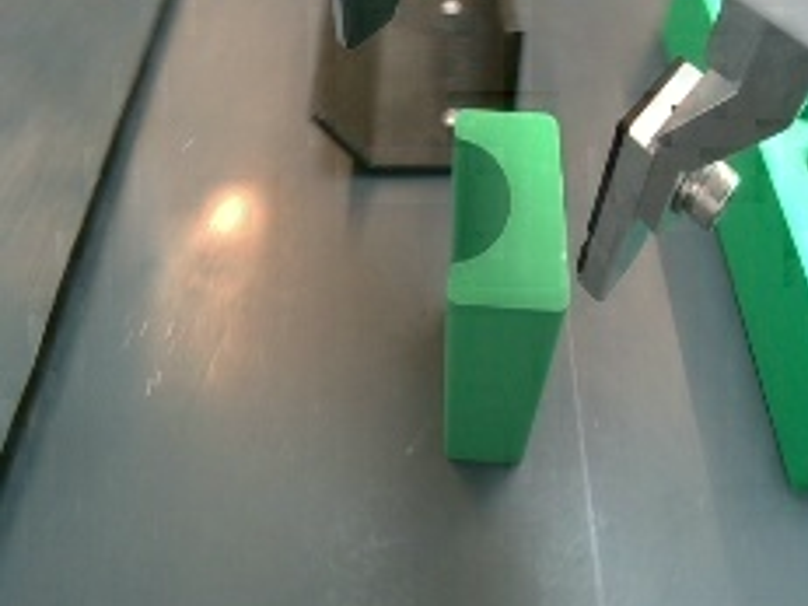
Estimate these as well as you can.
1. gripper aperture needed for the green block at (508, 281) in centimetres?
~3.4 cm
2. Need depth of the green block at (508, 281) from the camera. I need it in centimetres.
~15.9 cm
